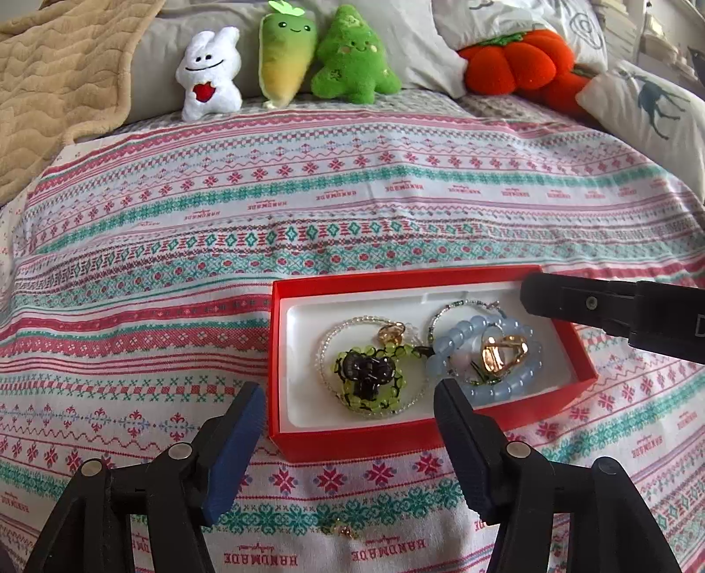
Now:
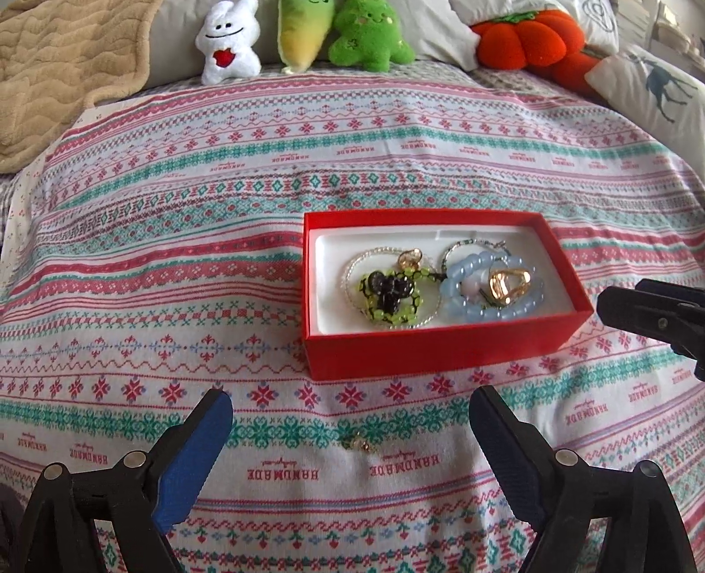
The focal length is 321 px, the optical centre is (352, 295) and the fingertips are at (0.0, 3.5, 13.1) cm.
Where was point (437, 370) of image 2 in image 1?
[424, 448]
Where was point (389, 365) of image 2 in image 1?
[369, 450]
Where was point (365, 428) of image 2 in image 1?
[346, 514]
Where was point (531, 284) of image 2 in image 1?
[528, 352]
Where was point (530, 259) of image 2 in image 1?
[527, 319]
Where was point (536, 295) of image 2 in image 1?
[533, 363]
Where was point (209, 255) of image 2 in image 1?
[179, 320]
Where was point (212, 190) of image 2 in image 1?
[182, 245]
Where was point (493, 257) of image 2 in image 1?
[486, 322]
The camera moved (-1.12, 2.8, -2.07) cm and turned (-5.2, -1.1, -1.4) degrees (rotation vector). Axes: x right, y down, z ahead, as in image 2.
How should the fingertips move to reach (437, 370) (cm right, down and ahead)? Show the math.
Same point in image 1: (424, 448)
Lens distortion: too large to triangulate
Estimated depth ≈ 19.8 cm
Right of the camera ≈ 5.4 cm
Down from the camera ≈ 4.8 cm
From the fingertips = (right, down, depth) − fingertips = (5.4, 4.8, 19.8) − (0.0, 3.5, 13.1) = (5.4, 1.3, 6.7) cm
Between the fingers? no
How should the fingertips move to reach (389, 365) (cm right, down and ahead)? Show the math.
Same point in image 1: (369, 450)
Lens distortion: too large to triangulate
Estimated depth ≈ 18.4 cm
Right of the camera = (x − centre x) × depth ÷ focal length = (389 − 352) × 18.4 ÷ 321 = 2.1 cm
Down from the camera = (y − centre y) × depth ÷ focal length = (365 − 295) × 18.4 ÷ 321 = 4.0 cm
From the fingertips = (right, down, depth) − fingertips = (2.1, 4.0, 18.4) − (0.0, 3.5, 13.1) = (2.1, 0.5, 5.3) cm
Between the fingers? no
